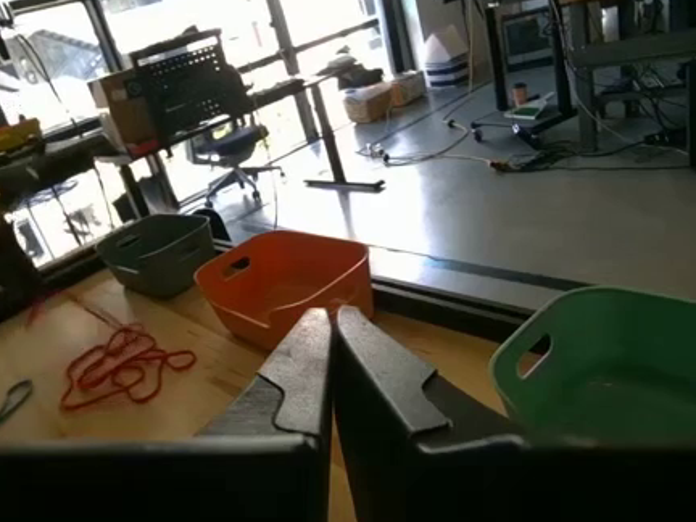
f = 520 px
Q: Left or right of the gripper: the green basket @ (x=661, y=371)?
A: right
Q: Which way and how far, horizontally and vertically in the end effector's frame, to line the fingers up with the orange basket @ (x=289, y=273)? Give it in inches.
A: It's 0.4 inches left and 6.1 inches down.
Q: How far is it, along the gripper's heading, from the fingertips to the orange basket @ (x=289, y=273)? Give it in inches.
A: Around 14.8 inches to go.
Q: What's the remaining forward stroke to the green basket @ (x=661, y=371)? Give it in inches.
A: 5.4 inches or so.
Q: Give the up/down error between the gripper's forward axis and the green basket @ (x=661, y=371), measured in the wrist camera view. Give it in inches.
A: Target offset 4.1 inches down.
